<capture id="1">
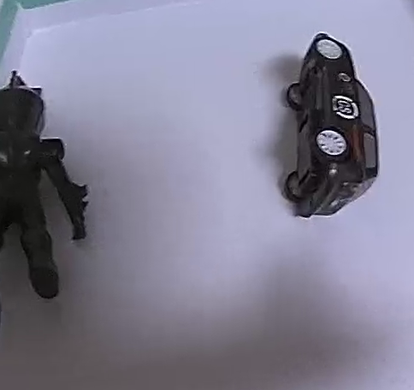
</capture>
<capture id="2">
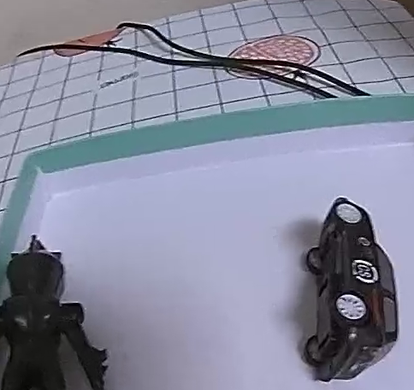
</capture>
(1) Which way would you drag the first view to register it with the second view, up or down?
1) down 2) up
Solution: 1
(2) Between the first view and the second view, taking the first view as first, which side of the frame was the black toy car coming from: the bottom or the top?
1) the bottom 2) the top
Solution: 2
